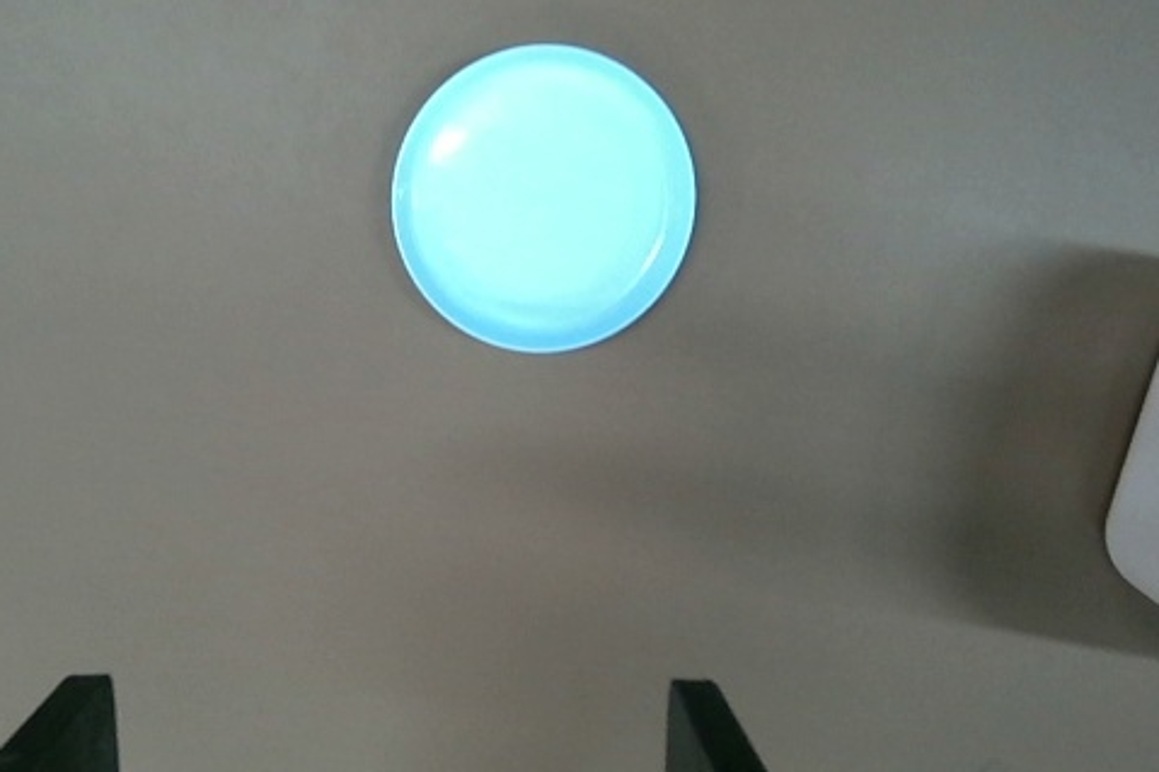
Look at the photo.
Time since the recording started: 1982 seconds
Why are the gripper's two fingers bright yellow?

The gripper's fingers aren't yellow; they are dark, nearly black.

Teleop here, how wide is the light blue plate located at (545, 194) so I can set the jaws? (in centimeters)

Approx. 18.6 cm

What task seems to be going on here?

The gripper seems to be approaching a plate, perhaps to pick it up or put something on it.

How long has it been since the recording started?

It has been 1982 seconds since the recording started.

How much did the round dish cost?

I can't tell what the dish cost from a photo.

